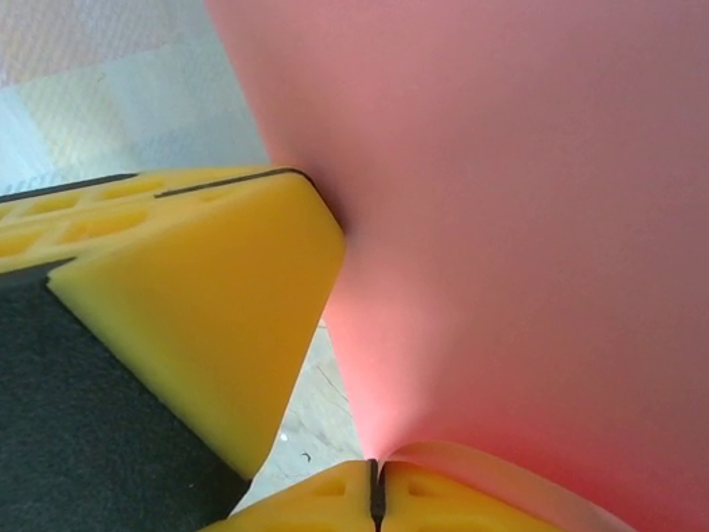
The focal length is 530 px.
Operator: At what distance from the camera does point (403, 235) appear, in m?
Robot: approximately 0.075 m
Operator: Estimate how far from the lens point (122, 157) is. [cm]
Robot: approximately 15.7 cm
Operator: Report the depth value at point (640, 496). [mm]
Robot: approximately 61 mm
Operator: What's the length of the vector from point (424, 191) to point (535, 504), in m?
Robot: approximately 0.045 m
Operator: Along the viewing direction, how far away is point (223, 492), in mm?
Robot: approximately 67 mm
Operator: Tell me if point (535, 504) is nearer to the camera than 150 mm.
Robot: yes
